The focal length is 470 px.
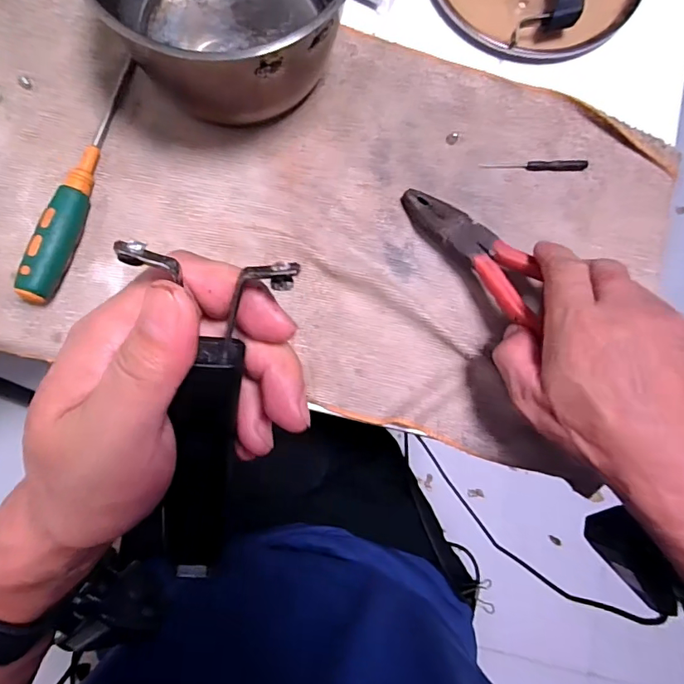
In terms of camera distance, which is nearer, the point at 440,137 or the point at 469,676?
the point at 469,676

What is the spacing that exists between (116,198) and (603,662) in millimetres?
1301

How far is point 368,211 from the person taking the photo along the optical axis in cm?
36.8

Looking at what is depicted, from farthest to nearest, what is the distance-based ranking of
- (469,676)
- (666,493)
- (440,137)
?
(440,137)
(469,676)
(666,493)

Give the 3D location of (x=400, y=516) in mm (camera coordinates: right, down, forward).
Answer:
(62, 193, 544)

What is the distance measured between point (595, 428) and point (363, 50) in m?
0.32

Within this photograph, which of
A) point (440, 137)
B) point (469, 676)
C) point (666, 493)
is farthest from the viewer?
point (440, 137)

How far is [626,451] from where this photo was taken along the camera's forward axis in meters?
0.27

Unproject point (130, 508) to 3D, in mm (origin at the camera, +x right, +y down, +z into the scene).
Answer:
(-77, 60, 166)

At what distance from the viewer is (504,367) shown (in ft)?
1.03

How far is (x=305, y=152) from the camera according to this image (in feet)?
1.20

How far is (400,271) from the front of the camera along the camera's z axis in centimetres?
36.8

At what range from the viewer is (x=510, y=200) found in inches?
15.13

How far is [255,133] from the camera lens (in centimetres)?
36.3

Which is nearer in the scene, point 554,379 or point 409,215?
point 554,379

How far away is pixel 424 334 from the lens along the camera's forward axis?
365 millimetres

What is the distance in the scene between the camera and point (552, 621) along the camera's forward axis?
3.826ft

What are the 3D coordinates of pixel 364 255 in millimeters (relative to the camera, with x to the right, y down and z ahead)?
(15, -67, 364)

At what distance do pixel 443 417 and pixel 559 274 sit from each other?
0.13 metres

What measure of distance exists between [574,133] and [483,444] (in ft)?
0.83

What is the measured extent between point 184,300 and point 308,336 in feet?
0.71

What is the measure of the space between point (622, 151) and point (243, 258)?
0.31 metres

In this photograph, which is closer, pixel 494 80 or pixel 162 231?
pixel 162 231
